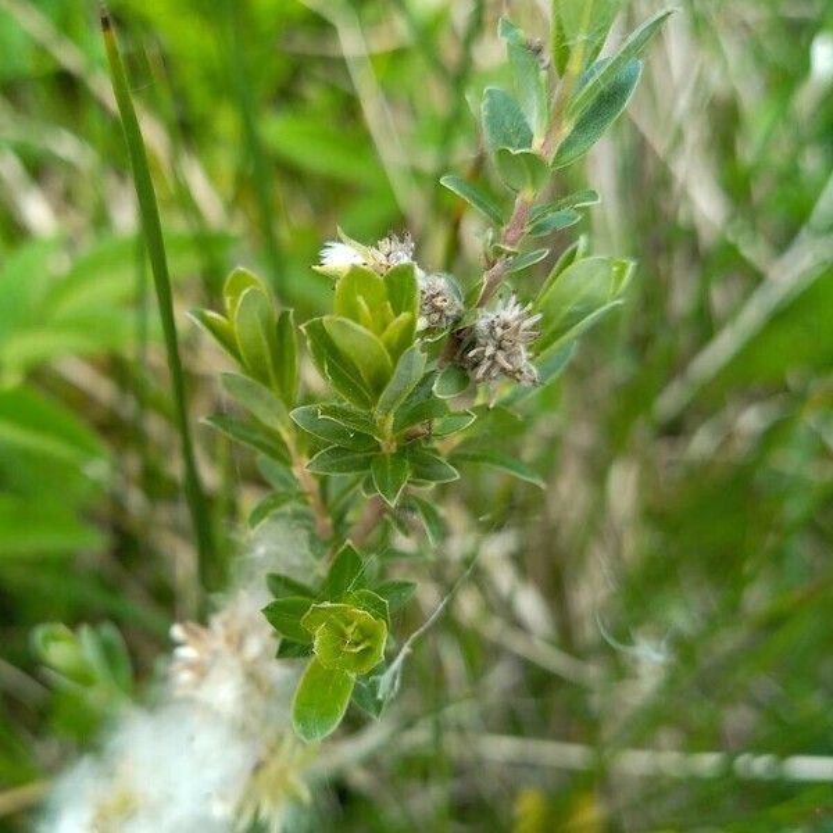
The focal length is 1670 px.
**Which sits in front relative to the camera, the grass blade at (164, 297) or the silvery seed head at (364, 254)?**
the silvery seed head

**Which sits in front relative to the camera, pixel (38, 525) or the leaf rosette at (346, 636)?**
the leaf rosette at (346, 636)

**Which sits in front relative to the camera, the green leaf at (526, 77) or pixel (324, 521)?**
the green leaf at (526, 77)

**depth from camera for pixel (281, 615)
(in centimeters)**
18.4 cm

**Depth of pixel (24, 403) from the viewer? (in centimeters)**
27.0 cm

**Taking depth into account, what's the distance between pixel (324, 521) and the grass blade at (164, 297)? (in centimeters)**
3.4 cm

